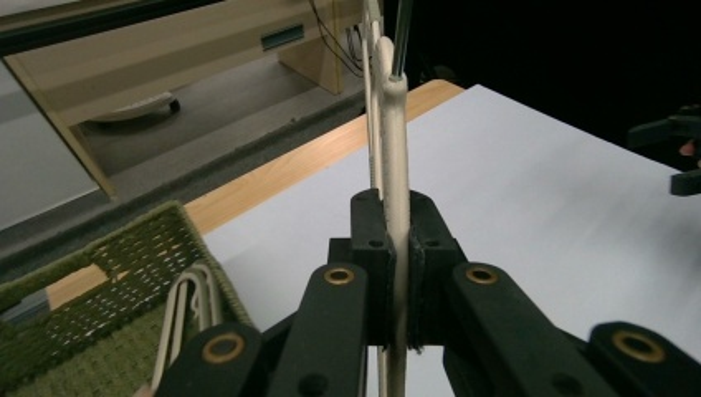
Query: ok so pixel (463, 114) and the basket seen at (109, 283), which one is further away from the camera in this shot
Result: pixel (463, 114)
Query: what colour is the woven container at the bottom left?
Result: olive green
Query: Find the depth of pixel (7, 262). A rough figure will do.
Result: 120 centimeters
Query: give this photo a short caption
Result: robot gripper at work over a white-topped table
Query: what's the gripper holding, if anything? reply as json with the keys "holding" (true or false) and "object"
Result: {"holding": true, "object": "cream hanger"}
